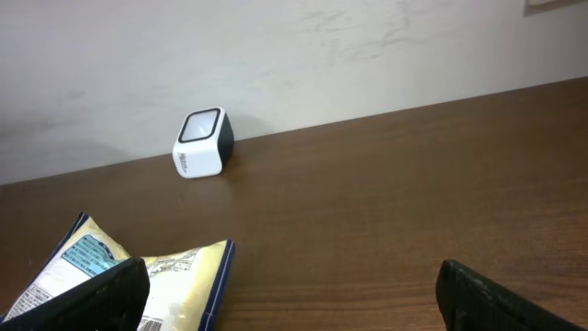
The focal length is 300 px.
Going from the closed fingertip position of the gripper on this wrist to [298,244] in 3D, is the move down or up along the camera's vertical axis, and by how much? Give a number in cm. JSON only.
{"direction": "down", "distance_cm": 5.8}

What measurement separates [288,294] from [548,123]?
0.447 meters

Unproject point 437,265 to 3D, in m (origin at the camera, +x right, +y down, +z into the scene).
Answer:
(0.137, 0.095, 0.278)

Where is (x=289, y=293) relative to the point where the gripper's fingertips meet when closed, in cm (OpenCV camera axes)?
(-0.1, 9.2, 19.6)

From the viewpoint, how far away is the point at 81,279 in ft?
1.079

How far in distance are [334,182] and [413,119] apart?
0.729 feet

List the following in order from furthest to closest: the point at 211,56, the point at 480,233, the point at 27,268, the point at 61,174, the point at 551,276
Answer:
the point at 61,174, the point at 211,56, the point at 27,268, the point at 480,233, the point at 551,276

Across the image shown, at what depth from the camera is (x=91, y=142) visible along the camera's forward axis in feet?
2.310

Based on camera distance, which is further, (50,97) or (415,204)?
(50,97)

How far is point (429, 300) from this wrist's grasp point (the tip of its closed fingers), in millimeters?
212

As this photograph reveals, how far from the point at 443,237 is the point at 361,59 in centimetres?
37.5

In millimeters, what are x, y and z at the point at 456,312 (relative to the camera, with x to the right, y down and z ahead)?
(47, 42, 84)

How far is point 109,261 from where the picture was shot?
1.144 ft

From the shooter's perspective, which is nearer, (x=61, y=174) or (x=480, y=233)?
(x=480, y=233)

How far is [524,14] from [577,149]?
27.1 cm

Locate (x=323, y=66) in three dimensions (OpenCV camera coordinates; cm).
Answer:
(6.2, -18.7, 57.2)

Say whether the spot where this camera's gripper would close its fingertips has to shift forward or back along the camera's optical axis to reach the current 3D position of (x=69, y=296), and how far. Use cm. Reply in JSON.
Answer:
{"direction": "back", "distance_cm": 2.9}

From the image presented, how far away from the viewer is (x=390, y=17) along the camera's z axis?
0.520 meters

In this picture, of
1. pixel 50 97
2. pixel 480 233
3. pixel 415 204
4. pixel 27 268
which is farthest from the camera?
pixel 50 97

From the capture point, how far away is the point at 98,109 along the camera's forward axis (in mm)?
659

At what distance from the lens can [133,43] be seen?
1.906 feet

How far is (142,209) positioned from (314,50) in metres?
0.417

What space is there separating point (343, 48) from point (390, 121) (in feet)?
0.533

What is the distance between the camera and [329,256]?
0.319m

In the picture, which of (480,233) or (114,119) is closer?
(480,233)

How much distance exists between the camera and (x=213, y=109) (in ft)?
1.915

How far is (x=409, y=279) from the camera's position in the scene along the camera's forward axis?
273 millimetres
